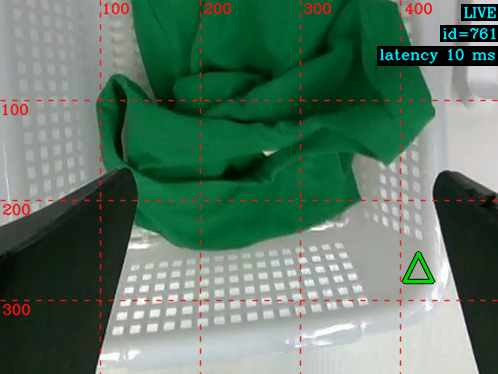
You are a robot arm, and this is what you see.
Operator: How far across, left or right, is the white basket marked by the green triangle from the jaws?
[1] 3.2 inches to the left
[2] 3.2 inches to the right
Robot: 2
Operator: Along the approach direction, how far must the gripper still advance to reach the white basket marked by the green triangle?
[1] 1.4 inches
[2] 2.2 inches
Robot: 2
